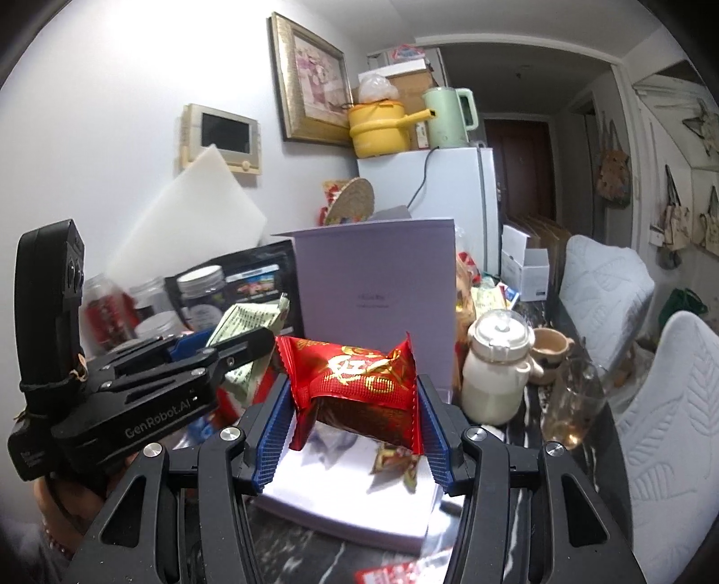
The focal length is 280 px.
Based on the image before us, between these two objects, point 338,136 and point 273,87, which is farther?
point 338,136

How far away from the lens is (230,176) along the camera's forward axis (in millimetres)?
516

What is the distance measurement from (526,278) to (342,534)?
0.729 m

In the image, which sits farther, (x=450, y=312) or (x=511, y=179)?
(x=511, y=179)

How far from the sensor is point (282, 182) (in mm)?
718

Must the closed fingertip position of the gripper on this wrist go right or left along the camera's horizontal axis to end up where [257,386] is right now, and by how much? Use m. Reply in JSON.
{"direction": "left", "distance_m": 0.065}

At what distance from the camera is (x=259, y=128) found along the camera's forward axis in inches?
22.77

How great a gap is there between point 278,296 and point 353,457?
26.2 centimetres

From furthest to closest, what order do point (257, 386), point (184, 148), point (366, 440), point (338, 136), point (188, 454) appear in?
point (338, 136), point (184, 148), point (366, 440), point (257, 386), point (188, 454)

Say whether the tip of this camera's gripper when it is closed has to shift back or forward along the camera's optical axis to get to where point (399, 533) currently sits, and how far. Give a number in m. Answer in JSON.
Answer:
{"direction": "forward", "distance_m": 0.061}

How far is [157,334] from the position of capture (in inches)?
10.22

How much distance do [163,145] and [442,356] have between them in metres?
0.617

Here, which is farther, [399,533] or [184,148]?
[184,148]

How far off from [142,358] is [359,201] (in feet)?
2.107

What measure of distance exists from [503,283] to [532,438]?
0.619 metres

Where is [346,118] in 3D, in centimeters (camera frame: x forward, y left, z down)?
(92.4, 2.9, -75.4)

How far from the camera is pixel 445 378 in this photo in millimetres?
362

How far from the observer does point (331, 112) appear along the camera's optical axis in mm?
832

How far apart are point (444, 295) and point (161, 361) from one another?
1.005ft

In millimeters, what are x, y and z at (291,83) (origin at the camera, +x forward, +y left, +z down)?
(604, 184, -656)

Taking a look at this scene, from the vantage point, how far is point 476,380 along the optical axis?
330 mm

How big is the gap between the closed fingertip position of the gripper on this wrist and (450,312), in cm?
23.9

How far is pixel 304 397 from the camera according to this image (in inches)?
4.22

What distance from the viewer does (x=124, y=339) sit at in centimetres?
32.0

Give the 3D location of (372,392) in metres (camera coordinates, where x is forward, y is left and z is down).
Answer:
(0.103, -0.007, 0.033)

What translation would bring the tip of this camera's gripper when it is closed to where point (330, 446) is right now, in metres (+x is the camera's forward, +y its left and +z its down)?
(0.235, 0.035, 0.166)

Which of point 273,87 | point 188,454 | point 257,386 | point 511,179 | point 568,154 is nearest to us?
point 188,454
